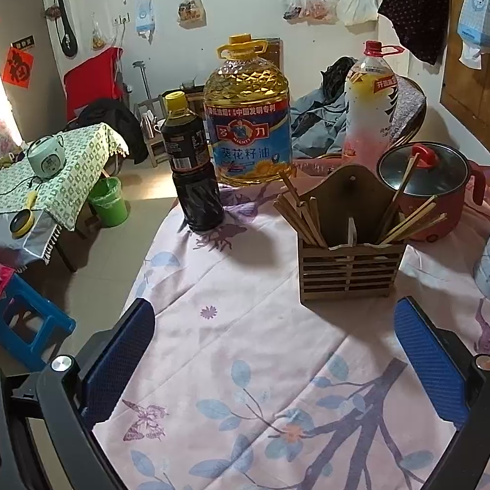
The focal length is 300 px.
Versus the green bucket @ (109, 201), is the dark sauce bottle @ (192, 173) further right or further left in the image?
right

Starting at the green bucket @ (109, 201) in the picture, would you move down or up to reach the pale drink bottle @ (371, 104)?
up

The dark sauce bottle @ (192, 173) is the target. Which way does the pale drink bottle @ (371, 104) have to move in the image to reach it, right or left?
left

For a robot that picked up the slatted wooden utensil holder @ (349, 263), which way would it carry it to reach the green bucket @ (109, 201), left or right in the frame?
left

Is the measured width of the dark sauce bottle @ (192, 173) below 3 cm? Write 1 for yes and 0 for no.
0

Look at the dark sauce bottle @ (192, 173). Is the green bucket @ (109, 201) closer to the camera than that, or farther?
farther

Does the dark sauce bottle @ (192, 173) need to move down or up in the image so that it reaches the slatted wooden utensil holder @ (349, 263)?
down

